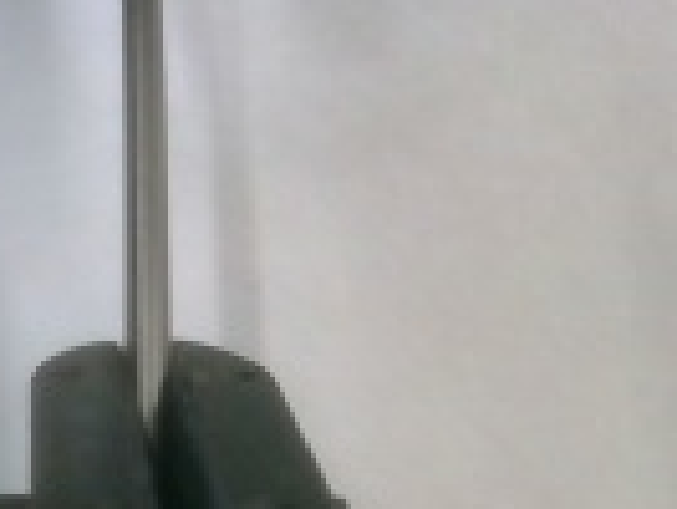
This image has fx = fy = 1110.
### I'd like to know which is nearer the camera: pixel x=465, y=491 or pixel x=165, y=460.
pixel x=165, y=460

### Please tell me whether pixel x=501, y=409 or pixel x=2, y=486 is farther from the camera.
pixel x=501, y=409

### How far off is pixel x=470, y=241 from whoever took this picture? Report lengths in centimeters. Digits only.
17.0

